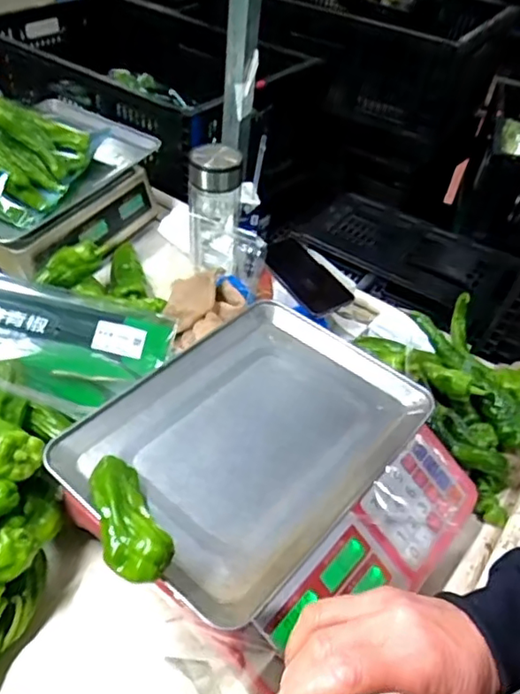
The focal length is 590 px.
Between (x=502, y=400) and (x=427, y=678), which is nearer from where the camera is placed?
(x=427, y=678)

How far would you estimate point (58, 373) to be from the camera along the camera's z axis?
0.664 m

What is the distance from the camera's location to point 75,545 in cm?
56.3

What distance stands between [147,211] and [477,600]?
769 mm

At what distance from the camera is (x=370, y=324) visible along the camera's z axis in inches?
32.47

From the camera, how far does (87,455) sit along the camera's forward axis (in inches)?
20.58

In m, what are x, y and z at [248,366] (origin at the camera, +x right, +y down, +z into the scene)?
(-0.012, 0.021, 0.629)

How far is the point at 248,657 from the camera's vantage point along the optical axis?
0.444m

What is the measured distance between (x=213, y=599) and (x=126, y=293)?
0.466m

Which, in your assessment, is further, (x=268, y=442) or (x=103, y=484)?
(x=268, y=442)

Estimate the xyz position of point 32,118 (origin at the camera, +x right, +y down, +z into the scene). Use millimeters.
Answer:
(-310, -309, 808)

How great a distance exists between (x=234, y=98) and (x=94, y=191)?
0.235 m

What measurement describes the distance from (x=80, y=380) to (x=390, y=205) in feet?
2.664

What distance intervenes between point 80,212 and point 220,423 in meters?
0.418

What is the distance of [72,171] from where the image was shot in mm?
823

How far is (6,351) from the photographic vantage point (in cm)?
65.7

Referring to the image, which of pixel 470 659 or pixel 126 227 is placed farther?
pixel 126 227

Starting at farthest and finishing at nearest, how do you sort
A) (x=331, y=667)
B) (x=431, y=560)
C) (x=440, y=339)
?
1. (x=440, y=339)
2. (x=431, y=560)
3. (x=331, y=667)

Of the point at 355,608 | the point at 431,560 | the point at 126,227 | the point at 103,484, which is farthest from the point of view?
the point at 126,227

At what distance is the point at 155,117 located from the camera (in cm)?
98.3

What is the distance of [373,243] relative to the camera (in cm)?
115.4

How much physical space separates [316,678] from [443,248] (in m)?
0.994

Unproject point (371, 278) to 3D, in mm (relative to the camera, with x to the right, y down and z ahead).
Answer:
(198, -122, 1060)
